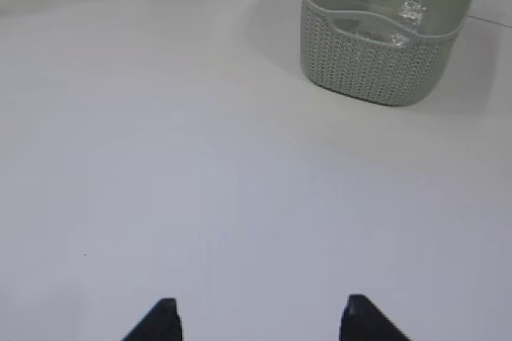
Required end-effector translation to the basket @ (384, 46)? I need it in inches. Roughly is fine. Right 5 in, up 1 in and forward 14 in.
